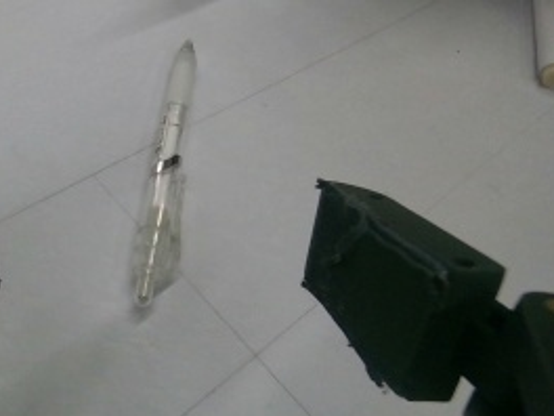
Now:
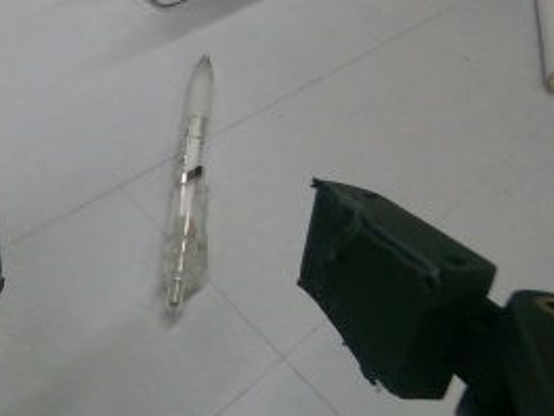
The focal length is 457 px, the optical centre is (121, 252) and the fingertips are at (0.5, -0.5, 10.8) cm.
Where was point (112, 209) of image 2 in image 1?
[83, 198]
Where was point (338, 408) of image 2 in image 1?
[310, 409]
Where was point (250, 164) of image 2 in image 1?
[230, 154]
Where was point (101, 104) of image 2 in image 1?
[78, 88]
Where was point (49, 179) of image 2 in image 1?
[20, 166]
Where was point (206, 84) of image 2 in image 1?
[188, 70]
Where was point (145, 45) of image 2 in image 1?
[128, 28]
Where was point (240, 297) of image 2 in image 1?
[213, 291]
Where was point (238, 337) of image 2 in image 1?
[209, 333]
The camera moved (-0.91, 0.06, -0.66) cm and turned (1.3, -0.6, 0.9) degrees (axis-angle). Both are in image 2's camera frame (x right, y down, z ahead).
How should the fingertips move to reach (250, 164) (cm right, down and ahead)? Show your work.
Same point in image 1: (230, 154)
Lens distortion: small
With the camera's turn undone = (230, 154) rotated by (-1.3, 0.6, -0.9) degrees = (233, 163)
Parallax in x = 233 − 250 = -17 px
Pixels from centre = 233 − 121 = 112 px
Depth = (focal length × move right − pixels from centre × move ahead) / parallax = (457 × (-0.91) − 112 × (-0.66)) / (-17) = (-415.87 − (-73.92)) / (-17) = -341.95 / (-17) = 20.1 cm
Right of the camera = (x − centre x) × depth / focal length = (250 − 121) × 20.1 / 457 = 5.7 cm
Down from the camera = (y − centre y) × depth / focal length = (164 − 252) × 20.1 / 457 = -3.9 cm
From the fingertips = (right, down, depth) − fingertips = (5.7, -3.9, 20.1) − (0.5, -0.5, 10.8) = (5.2, -3.4, 9.3) cm
Between the fingers? no
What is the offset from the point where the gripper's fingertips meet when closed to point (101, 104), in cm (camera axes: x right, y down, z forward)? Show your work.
Same point in image 1: (78, 88)
Lens distortion: small
With the camera's turn undone = (78, 88) rotated by (-1.3, 0.6, -0.9) degrees = (81, 100)
Parallax in x = 81 − 101 = -20 px
Pixels from centre = 81 − 121 = -40 px
Depth = (focal length × move right − pixels from centre × move ahead) / parallax = (457 × (-0.91) − (-40) × (-0.66)) / (-20) = (-415.87 − 26.4) / (-20) = -442.27 / (-20) = 22.1 cm
Right of the camera = (x − centre x) × depth / focal length = (101 − 121) × 22.1 / 457 = -1.0 cm
Down from the camera = (y − centre y) × depth / focal length = (104 − 252) × 22.1 / 457 = -7.2 cm
From the fingertips = (right, down, depth) − fingertips = (-1.0, -7.2, 22.1) − (0.5, -0.5, 10.8) = (-1.5, -6.7, 11.3) cm
Between the fingers? no
